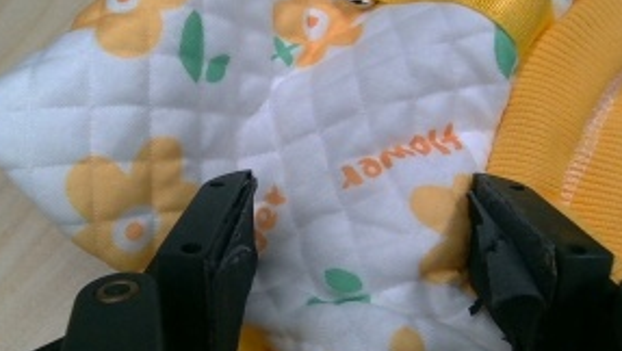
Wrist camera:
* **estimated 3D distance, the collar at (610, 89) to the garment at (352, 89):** 0.058 meters
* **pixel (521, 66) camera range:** 0.100 meters
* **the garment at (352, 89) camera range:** 0.102 meters
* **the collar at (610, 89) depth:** 0.103 meters
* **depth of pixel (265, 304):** 0.096 meters
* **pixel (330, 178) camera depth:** 0.098 meters
